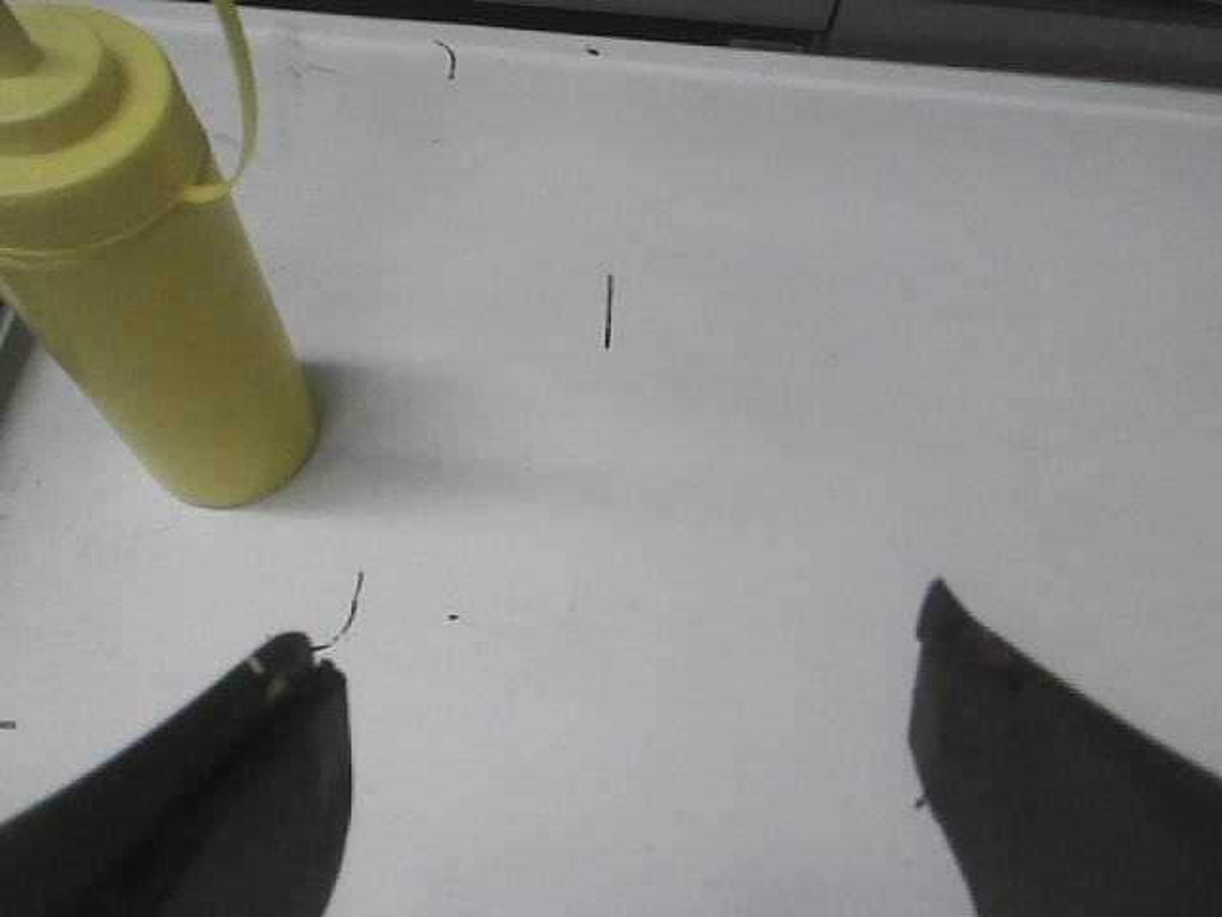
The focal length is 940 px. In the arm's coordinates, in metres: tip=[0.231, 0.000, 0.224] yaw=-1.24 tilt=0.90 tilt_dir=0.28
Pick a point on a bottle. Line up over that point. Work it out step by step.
Bottle: at (128, 268)
Going straight down, the gripper lands at: (595, 880)
Error right in the image ≈ -0.115 m
Error up in the image ≈ 0.122 m
Image right, in the arm's axes = (cos(yaw), sin(yaw)) = (cos(-1.24), sin(-1.24)) = (0.325, -0.946)
Image up, in the arm's axes = (-sin(yaw), cos(yaw)) = (0.946, 0.325)
Move = error right · image right + error up · image up = -0.115 · (0.325, -0.946) + 0.122 · (0.946, 0.325) = (0.078, 0.148) m
Target = tip + move = (0.231, 0.000) + (0.078, 0.148) = (0.309, 0.148) m
Distance to move = √(0.078² + 0.148²) = 0.167 m
Lined up to begin with (within 0.02 m)? 0.167 ≥ 0.02, so no
